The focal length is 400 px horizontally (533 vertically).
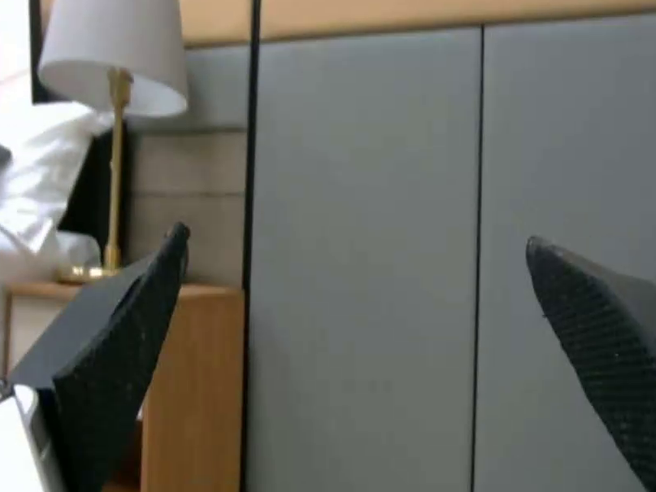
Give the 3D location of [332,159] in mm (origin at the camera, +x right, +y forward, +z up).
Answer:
(9, 940, 152)

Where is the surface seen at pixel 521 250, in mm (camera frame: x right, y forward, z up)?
(402, 820, -6)

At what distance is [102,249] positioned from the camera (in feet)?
3.47

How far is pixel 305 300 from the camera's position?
94.7cm

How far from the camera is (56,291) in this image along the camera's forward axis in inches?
29.01

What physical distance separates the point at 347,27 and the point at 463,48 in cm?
26.8

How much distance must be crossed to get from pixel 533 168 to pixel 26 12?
1306 millimetres

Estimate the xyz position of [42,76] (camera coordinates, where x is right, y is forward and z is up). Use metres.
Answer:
(-0.613, 0.852, 0.272)

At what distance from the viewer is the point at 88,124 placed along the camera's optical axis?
1011 millimetres

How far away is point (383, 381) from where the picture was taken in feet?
2.92

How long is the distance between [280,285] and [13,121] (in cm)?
71.1

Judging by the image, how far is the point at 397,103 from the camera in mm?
902

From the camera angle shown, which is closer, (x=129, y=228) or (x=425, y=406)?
(x=425, y=406)

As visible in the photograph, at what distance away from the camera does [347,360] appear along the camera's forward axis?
2.999 ft

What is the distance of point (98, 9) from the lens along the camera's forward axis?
787 millimetres

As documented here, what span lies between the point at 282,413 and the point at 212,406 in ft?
0.62

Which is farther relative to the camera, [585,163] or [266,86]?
[266,86]

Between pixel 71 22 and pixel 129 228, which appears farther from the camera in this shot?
pixel 129 228

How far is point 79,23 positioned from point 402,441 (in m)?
0.93

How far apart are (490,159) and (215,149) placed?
66.6 centimetres

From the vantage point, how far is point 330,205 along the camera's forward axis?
937 millimetres
